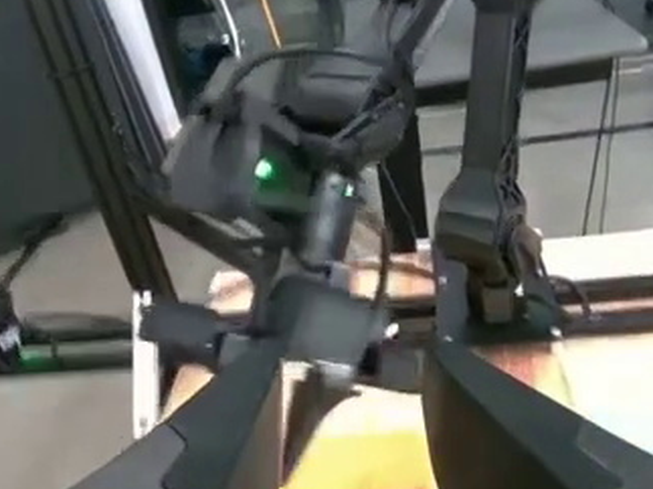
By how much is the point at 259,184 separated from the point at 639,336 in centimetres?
48.7

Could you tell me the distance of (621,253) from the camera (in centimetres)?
80.0

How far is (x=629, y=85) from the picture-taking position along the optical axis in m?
3.386

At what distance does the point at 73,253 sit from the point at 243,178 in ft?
9.575

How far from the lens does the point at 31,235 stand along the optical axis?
128.51 inches

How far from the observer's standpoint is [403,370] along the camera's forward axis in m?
0.414

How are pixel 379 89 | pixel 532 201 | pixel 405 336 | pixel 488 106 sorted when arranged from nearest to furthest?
pixel 379 89, pixel 488 106, pixel 405 336, pixel 532 201

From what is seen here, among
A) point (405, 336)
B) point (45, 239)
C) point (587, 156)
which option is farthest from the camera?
point (45, 239)

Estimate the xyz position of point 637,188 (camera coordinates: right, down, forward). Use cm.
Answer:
(117.3, -20.9, 252.1)

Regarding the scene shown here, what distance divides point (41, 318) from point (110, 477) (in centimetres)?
89.4

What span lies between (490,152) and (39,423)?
1885 millimetres

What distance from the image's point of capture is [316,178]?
1.291 feet

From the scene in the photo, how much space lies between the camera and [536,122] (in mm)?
3187

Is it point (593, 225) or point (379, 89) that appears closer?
point (379, 89)

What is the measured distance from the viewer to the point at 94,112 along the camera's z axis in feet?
1.971

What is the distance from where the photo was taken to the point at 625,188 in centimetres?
253.9

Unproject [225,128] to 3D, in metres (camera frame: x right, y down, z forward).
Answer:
(-0.061, -0.069, 0.390)

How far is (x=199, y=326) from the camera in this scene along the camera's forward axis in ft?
1.281

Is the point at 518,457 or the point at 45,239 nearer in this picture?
the point at 518,457

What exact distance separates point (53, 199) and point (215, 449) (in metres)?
3.262

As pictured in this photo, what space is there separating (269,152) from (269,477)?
0.998ft

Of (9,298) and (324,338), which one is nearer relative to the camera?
(324,338)

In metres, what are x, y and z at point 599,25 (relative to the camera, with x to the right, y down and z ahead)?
(0.450, -0.363, 1.104)
